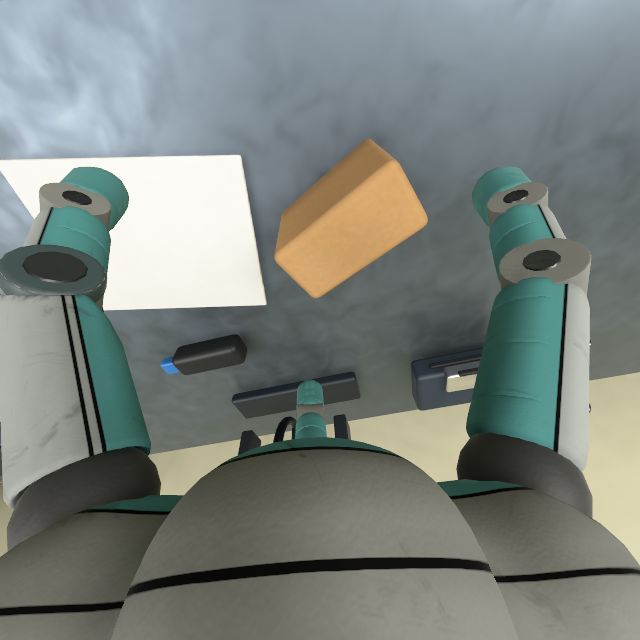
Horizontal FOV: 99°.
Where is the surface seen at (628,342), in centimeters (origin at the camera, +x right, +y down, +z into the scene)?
(64.1, 4.7, 56.5)

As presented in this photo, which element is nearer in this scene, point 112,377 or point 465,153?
point 112,377

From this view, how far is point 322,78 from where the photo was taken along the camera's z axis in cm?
27.8

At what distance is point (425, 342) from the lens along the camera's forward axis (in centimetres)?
54.1

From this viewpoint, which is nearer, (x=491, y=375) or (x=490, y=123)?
(x=491, y=375)

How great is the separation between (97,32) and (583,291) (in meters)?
0.418

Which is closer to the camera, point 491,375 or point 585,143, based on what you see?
point 491,375

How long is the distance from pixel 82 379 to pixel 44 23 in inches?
15.40

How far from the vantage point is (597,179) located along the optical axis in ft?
1.158

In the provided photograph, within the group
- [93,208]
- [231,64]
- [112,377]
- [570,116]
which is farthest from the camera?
[570,116]

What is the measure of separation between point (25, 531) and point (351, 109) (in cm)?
37.3

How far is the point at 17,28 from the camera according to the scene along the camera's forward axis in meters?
0.248

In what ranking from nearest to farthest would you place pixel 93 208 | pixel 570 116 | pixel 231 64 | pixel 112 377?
pixel 112 377
pixel 93 208
pixel 231 64
pixel 570 116

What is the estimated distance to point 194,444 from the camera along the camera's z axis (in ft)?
2.561

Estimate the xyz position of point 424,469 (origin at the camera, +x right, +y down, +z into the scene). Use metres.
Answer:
(0.447, 0.639, 1.163)

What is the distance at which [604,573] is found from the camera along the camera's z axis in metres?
0.037

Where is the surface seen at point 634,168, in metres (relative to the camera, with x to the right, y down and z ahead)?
(0.400, -0.193, 0.346)

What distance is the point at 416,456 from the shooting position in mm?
1208

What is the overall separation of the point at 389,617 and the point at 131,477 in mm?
54

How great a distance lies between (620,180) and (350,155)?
0.361 m

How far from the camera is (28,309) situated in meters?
0.065

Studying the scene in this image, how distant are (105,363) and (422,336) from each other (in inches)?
20.79

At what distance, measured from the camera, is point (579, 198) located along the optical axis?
368 millimetres
